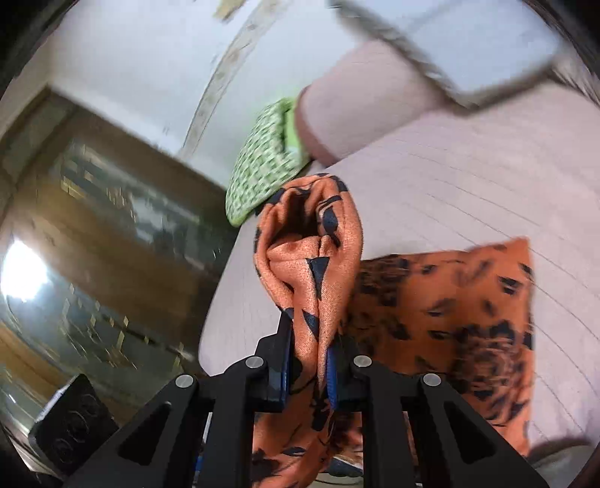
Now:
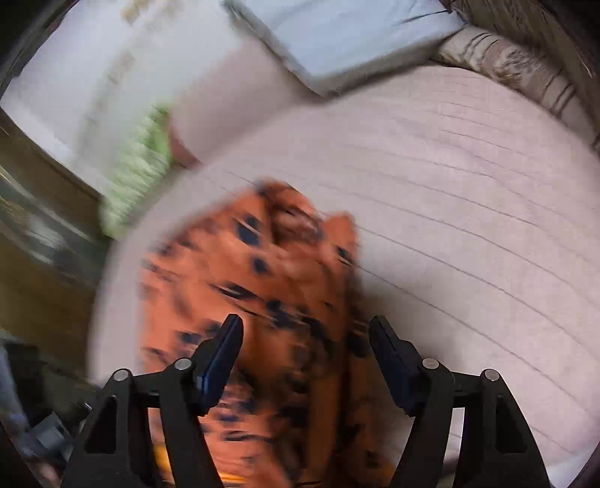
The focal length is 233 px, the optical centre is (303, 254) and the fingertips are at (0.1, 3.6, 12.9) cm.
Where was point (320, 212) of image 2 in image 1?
[499, 232]
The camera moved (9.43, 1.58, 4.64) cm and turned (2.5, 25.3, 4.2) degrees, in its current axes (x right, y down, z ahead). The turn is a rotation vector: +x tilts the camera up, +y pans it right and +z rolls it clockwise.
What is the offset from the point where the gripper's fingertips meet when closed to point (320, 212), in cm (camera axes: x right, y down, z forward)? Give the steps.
Same point in image 1: (499, 232)
Lens distortion: too large to triangulate
Depth by eye ≈ 24.4 cm
Right of the camera = (x − centre x) × depth ÷ focal length = (320 − 303) × 24.4 ÷ 233 = 1.8 cm
Down from the camera = (y − centre y) × depth ÷ focal length = (212 − 254) × 24.4 ÷ 233 = -4.4 cm
Offset = (right, down, depth) − fingertips = (1.8, -4.4, 24.4) − (0.1, 3.6, 12.9) = (1.7, -8.0, 11.5) cm
Between the fingers? no
